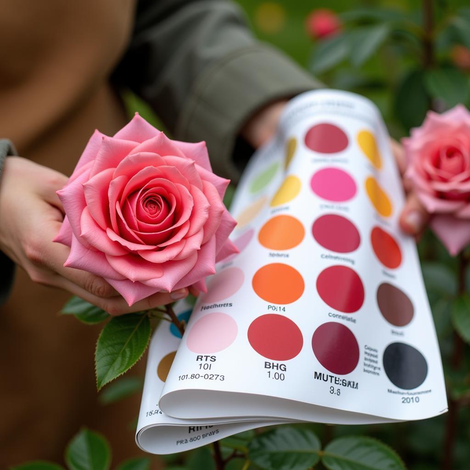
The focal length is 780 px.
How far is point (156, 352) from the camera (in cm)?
52.4
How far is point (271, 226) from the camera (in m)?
0.555
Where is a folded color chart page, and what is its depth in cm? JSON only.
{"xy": [306, 293], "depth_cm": 51.3}
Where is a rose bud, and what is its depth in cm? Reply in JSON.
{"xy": [144, 213], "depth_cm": 46.1}
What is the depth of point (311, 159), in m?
0.605
